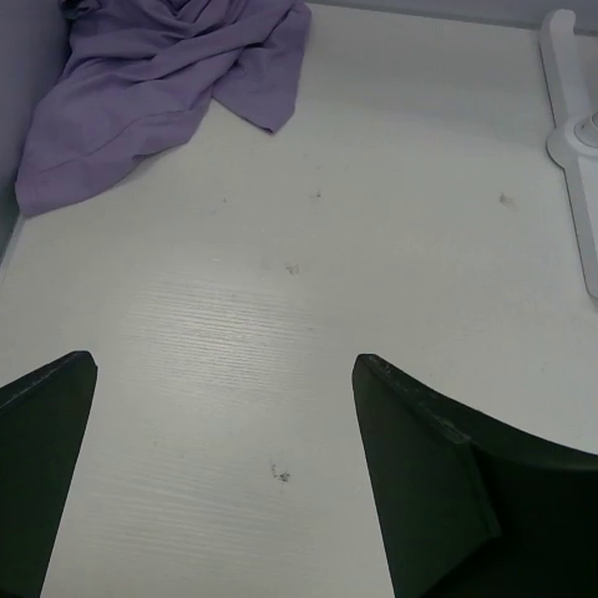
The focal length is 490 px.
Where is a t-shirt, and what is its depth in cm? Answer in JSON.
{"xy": [157, 87], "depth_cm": 52.8}
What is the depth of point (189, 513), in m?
0.384
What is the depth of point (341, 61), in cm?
55.9
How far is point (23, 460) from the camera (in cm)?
10.2
